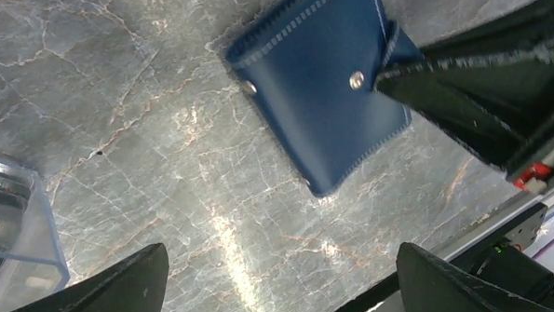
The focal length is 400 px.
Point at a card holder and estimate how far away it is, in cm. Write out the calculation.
Pixel: (308, 56)
Edge pixels: (267, 120), (401, 31)
Span in the image = sqrt((401 - 267)^2 + (120 - 31)^2) = 161 px
Physical span ≈ 8.3 cm
Depth = focal length * physical span / span in the image = 400 * 8.3 / 161 = 20.6 cm
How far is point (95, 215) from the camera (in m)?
0.186
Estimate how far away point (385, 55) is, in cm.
20.8
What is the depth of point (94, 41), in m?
0.150
